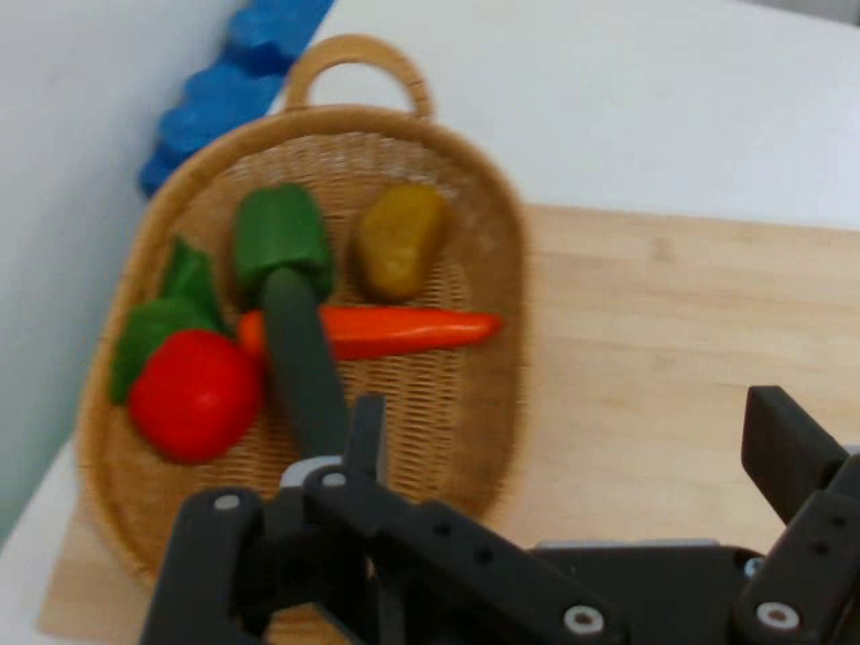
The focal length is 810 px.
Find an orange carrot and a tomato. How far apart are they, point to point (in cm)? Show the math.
Orange carrot: at (363, 332), depth ~ 54.4 cm
Tomato: at (195, 399), depth ~ 48.3 cm
Difference in the image plane ~ 10.2 cm
Depth difference = 54.4 - 48.3 = 6.1 cm
Distance = sqrt(difference in the image plane**2 + depth difference**2) = sqrt(10.2**2 + 6.1**2) = 11.9 cm
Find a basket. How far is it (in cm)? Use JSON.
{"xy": [452, 417], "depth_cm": 54.1}
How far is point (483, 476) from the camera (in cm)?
50.0
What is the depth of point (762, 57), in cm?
72.1
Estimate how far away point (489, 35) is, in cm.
74.3
